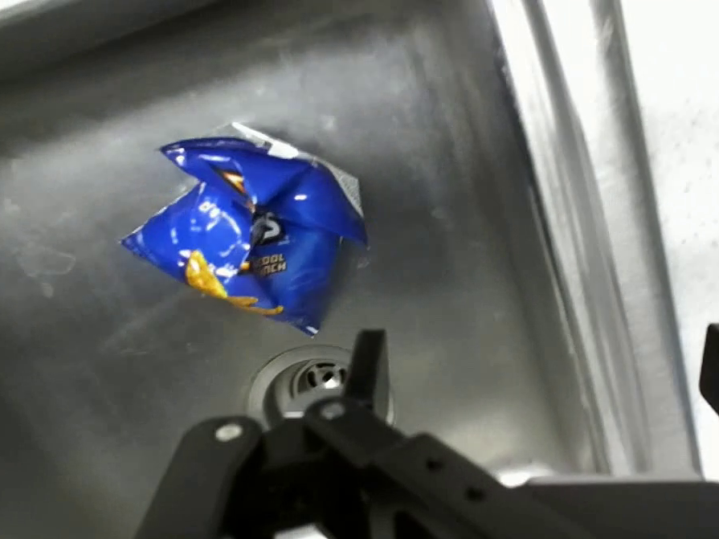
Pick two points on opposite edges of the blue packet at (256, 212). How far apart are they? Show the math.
True size: about 9.5 cm
Edge pixels: (220, 298), (286, 144)
Apparent size = sqrt((286 - 220)^2 + (298 - 144)^2) = 168 px
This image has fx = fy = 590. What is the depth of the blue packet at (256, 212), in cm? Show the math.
Distance from the camera = focal length * true size / apparent size = 590 * 9.5 / 168 = 33.4 cm
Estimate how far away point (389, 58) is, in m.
0.358
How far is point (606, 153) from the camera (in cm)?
26.2
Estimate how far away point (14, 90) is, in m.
0.342
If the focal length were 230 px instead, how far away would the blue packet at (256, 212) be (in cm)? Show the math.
Distance from the camera = focal length * true size / apparent size = 230 * 9.5 / 168 = 13.0 cm
